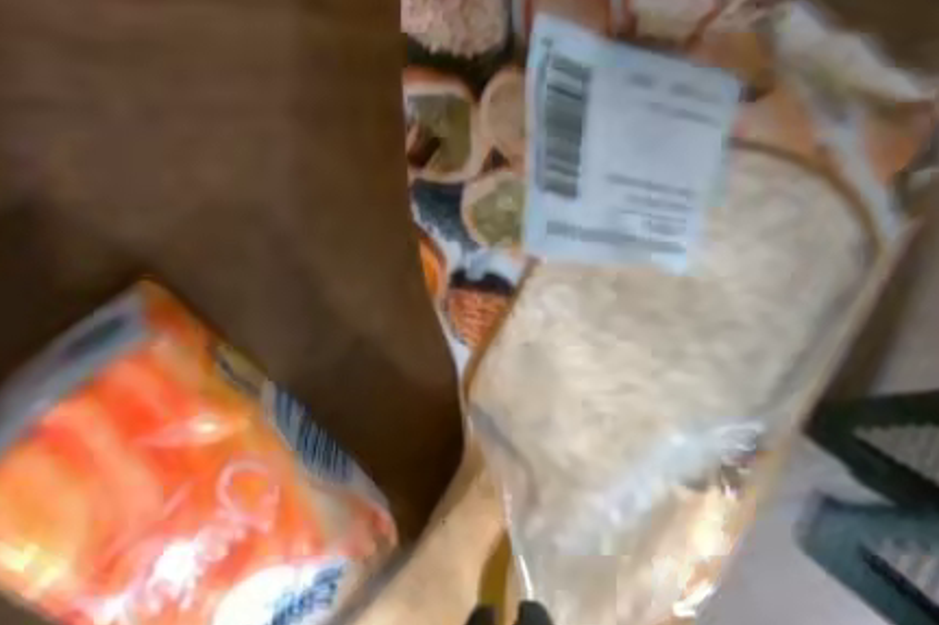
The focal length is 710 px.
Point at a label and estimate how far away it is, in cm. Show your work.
Location: (630, 109)
Endpoints: (581, 260), (641, 51)
Size in the image = sqrt((641 - 581)^2 + (260 - 51)^2) = 217 px
Actual size: about 4.3 cm
Depth = focal length * actual size / size in the image = 710 * 4.3 / 217 = 14.1 cm
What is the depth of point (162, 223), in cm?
12.7
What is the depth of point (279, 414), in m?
0.137
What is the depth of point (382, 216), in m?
0.144
